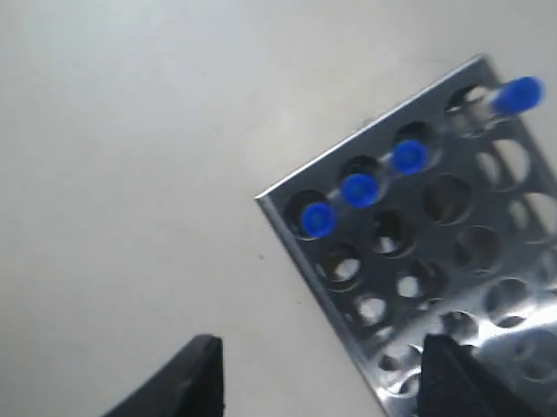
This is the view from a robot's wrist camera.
**Give the sideways, vertical and forward/back distances from the fingertips to the blue-capped tubes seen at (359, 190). (Unit: meters) Return JSON. Use signs: + is right and up and forward.**
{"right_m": 0.013, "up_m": 0.022, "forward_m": 0.076}

